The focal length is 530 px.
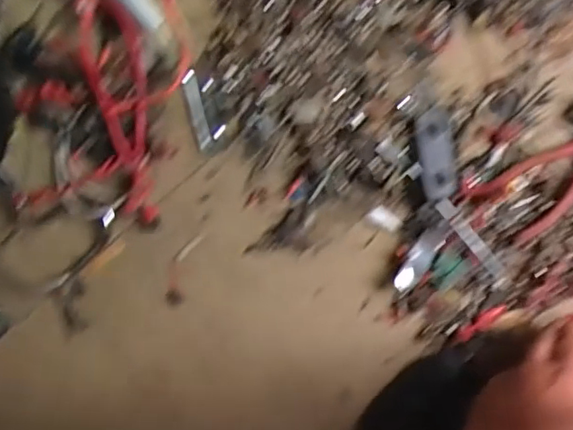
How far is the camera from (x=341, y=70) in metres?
0.480

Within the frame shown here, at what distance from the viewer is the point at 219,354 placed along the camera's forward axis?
52.4 cm

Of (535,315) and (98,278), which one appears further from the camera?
(98,278)

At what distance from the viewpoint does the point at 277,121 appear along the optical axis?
49.7 centimetres

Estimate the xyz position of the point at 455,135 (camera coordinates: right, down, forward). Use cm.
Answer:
(15.2, -7.2, 47.0)

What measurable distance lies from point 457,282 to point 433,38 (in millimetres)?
224

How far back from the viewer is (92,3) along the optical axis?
19.99 inches

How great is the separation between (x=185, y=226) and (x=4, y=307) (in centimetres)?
19.9

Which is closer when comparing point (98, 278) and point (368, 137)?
point (368, 137)

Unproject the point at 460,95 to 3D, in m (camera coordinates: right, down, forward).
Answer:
(0.159, -0.109, 0.475)

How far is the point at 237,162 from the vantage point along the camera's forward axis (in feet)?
1.671

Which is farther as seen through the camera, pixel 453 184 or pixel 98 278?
pixel 98 278

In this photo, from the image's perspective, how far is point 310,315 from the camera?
50.2 centimetres

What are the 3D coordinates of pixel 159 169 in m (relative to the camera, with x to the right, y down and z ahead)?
(-0.120, -0.044, 0.505)

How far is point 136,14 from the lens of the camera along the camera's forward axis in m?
0.498

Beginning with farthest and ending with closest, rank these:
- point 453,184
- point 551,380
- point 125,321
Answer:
point 125,321 → point 453,184 → point 551,380

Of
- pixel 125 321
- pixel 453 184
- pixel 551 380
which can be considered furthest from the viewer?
pixel 125 321

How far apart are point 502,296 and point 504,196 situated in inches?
3.57

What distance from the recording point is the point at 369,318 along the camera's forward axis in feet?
1.623

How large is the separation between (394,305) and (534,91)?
0.231m

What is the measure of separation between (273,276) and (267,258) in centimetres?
1.8

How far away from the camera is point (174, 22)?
509 mm

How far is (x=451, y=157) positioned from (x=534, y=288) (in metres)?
0.137
